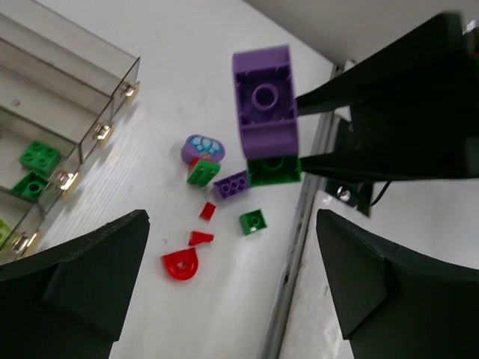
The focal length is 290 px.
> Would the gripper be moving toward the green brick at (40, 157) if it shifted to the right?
no
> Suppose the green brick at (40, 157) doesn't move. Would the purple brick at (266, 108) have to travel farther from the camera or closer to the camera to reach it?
farther
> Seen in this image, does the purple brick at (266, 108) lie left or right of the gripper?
right
